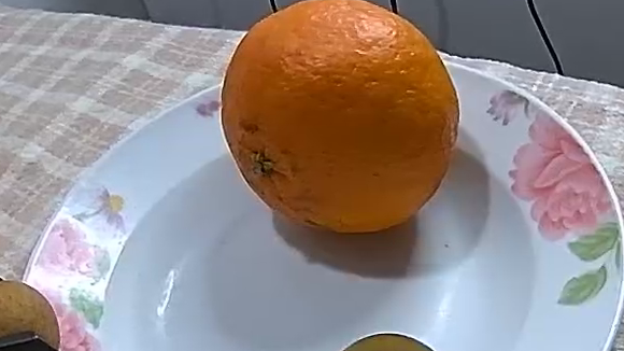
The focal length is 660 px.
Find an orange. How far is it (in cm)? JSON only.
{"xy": [336, 94], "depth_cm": 17.0}
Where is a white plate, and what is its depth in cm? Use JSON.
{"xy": [193, 298], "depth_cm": 21.0}
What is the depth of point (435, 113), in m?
0.180
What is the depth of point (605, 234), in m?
0.171
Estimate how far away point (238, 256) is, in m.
0.220
